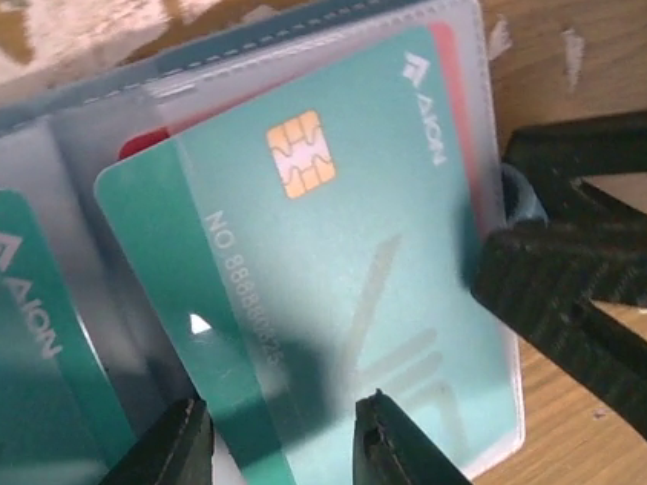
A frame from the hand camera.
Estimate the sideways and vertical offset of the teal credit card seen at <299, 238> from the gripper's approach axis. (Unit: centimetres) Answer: Right: 0.2 cm, up: 3.1 cm.
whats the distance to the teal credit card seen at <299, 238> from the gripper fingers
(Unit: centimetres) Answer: About 3.2 cm.
